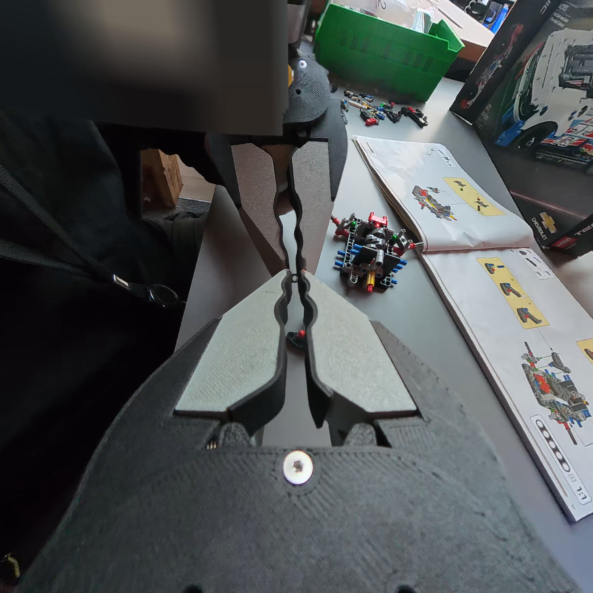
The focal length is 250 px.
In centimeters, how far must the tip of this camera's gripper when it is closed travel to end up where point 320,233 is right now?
3.2

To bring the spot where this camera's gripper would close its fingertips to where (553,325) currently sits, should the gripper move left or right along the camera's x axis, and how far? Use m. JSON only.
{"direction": "right", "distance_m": 0.297}

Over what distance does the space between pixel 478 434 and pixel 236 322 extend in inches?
3.09

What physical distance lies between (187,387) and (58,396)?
177 mm

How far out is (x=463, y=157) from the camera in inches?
18.78

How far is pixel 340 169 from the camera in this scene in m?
0.16

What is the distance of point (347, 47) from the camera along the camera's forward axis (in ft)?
1.68

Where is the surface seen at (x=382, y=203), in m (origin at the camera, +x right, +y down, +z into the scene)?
(0.122, -0.131, 0.354)

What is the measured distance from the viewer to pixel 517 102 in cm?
46.1

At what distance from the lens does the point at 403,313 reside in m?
0.26

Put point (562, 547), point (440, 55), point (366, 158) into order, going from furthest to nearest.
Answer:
point (440, 55)
point (366, 158)
point (562, 547)

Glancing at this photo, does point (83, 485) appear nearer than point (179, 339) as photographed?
Yes

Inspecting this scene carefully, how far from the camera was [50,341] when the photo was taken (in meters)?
0.17

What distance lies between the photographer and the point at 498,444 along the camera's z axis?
0.21m

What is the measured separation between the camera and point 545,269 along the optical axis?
1.106 feet

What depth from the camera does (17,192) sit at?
0.446 feet

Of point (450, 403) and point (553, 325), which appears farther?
point (553, 325)

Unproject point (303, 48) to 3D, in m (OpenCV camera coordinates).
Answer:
(0.017, -0.597, 0.598)

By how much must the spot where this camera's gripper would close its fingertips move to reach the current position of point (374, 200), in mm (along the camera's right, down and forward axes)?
(111, -122, 201)

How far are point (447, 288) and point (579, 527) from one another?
21.2 centimetres

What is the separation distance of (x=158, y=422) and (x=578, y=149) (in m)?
0.57

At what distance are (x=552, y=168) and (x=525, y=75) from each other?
0.724 feet

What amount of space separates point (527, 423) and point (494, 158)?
1.645ft

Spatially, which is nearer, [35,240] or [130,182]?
[35,240]

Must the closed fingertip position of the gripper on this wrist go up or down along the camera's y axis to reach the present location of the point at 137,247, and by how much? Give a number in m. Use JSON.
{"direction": "up", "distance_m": 0.034}

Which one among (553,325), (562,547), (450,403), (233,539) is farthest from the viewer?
(553,325)

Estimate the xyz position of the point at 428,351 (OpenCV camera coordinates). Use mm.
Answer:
(130, 54, 244)
